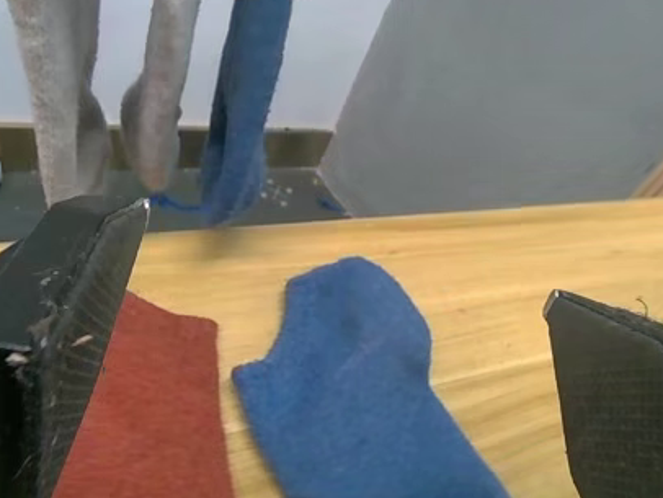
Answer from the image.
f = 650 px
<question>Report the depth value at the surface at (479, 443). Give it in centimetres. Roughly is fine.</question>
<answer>28</answer>
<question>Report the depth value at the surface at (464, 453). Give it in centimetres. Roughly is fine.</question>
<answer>27</answer>
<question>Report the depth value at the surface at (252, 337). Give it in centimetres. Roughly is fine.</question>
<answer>29</answer>
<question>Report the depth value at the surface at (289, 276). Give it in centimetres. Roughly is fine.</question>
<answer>32</answer>
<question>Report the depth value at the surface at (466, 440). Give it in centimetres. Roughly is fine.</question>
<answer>27</answer>
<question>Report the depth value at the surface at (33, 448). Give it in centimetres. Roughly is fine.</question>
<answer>6</answer>
